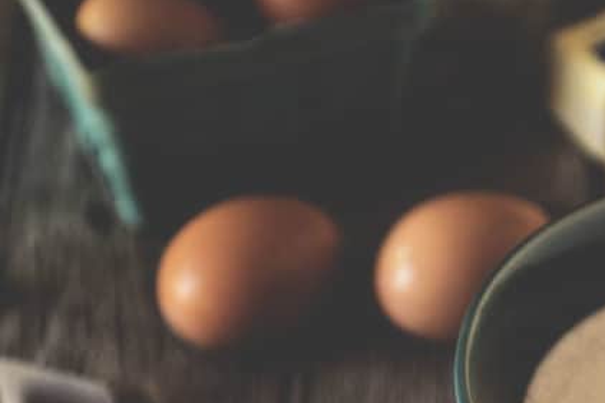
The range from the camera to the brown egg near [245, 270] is 558 mm.
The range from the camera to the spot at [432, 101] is 663 mm.
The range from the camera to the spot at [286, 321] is 569 mm.
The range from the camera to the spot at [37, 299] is 598 mm.
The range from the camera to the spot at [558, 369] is 511 mm.
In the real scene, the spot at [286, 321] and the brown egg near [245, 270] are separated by 21 mm, point to point.
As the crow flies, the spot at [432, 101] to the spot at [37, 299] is 156 mm.
